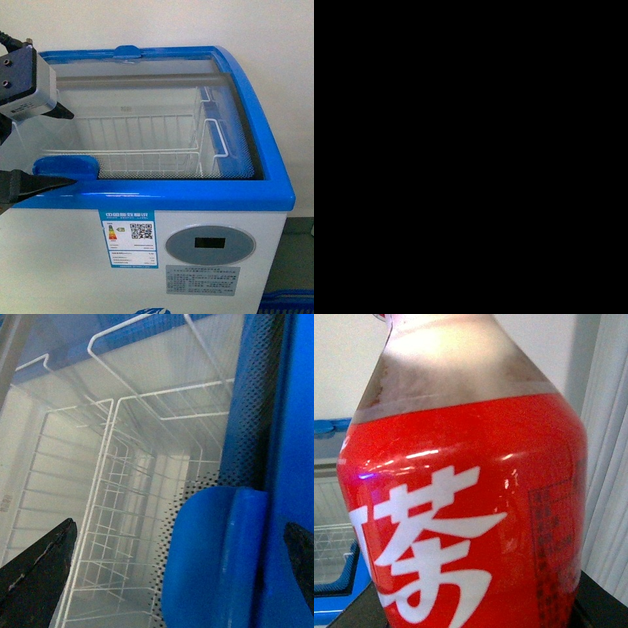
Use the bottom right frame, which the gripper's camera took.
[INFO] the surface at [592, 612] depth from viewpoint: 6.3 cm
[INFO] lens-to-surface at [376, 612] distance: 5.8 cm
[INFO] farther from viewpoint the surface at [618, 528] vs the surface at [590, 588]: the surface at [618, 528]
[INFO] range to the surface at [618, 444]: 52.2 cm
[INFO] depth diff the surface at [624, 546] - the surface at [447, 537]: 47.6 cm
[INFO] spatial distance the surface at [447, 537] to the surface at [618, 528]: 58.5 cm
